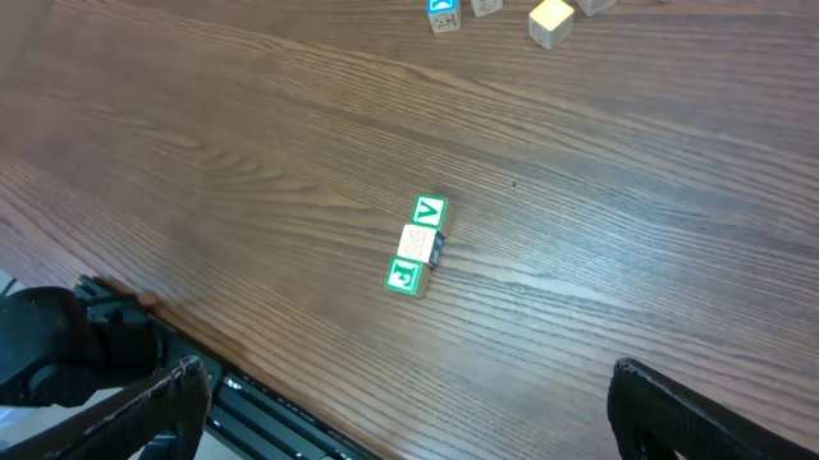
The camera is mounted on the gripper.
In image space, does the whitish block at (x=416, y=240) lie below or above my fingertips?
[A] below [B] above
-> B
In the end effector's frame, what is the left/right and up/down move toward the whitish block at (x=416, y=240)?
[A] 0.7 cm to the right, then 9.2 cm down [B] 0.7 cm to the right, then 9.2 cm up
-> A
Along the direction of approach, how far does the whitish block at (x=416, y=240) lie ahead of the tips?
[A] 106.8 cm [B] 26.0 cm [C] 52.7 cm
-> B
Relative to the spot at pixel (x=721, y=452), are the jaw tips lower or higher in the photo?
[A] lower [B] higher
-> B
